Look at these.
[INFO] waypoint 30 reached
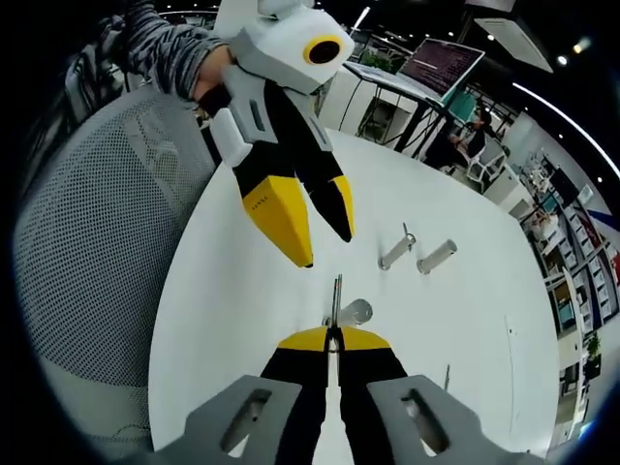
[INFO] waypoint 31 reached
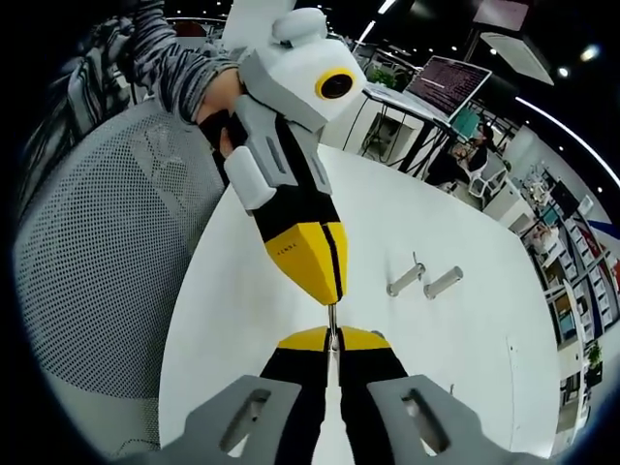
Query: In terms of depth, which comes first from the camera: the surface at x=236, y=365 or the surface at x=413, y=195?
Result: surface at x=236, y=365
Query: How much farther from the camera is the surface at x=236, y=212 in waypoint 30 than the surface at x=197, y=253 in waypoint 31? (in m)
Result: 0.034
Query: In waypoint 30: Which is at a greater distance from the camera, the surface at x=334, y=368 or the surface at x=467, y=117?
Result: surface at x=467, y=117
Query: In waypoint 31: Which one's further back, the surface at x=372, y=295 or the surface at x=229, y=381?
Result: surface at x=372, y=295
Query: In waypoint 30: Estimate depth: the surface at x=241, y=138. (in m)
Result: 0.080
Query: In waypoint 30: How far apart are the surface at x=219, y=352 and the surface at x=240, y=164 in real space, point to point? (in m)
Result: 0.159
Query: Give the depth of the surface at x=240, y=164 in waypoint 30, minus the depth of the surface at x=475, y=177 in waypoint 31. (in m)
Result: -1.660
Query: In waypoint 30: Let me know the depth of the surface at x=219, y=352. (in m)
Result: 0.147
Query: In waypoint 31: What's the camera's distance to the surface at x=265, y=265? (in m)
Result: 0.225
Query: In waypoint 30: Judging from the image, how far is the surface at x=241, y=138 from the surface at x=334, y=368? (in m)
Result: 0.199
